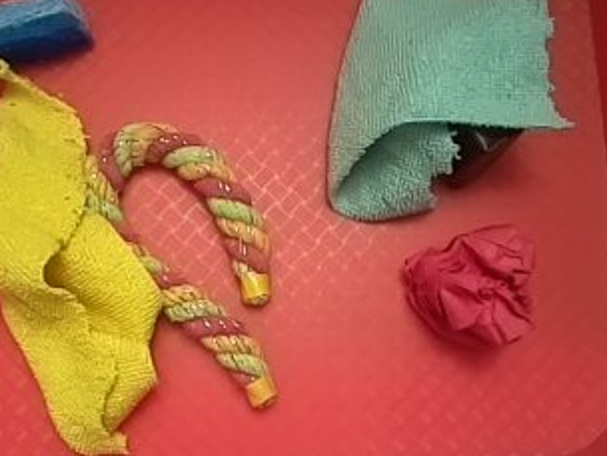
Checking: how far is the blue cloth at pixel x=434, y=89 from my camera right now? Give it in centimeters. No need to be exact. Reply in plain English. 29 centimetres from the camera.
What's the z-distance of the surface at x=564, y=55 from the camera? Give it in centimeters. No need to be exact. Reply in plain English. 35 centimetres or so.
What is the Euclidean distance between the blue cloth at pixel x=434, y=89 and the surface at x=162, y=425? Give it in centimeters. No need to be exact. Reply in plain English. That's roughly 19 centimetres.
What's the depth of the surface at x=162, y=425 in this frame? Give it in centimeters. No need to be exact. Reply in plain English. I'd say 29 centimetres.
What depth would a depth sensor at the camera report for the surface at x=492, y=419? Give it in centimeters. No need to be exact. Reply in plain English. Estimated at 31 centimetres.
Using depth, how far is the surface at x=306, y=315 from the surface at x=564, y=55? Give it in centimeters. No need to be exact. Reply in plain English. It's about 18 centimetres.
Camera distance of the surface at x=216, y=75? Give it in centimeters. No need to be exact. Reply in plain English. Maybe 33 centimetres.
